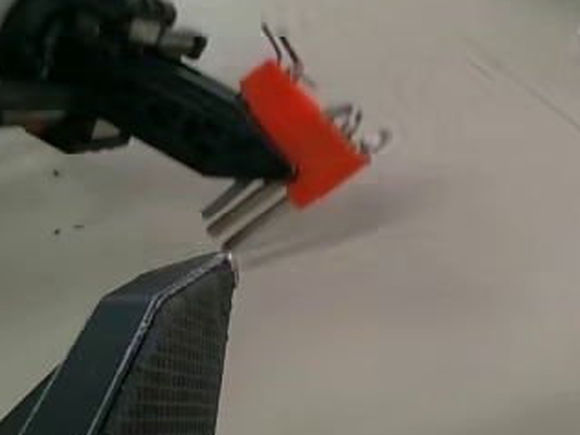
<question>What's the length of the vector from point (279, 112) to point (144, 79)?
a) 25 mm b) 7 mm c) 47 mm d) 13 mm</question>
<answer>c)</answer>
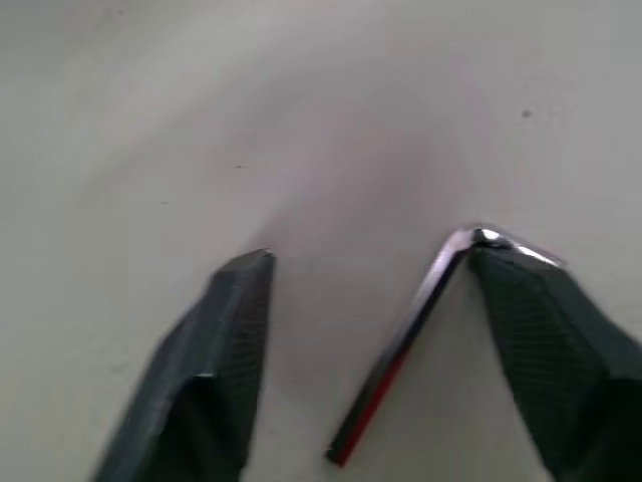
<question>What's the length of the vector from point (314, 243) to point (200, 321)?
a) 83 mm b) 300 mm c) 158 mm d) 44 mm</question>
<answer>d)</answer>
